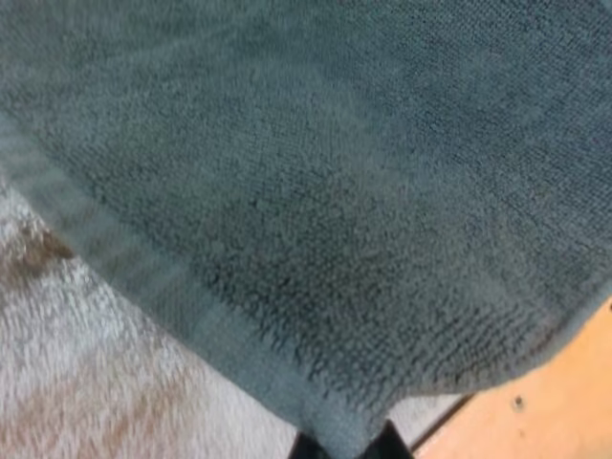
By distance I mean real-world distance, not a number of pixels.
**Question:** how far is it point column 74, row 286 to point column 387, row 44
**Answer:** Close to 15.1 centimetres.

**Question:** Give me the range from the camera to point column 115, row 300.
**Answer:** It's 23.6 centimetres away.

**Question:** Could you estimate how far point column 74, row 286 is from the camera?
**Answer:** 23.1 centimetres or so.

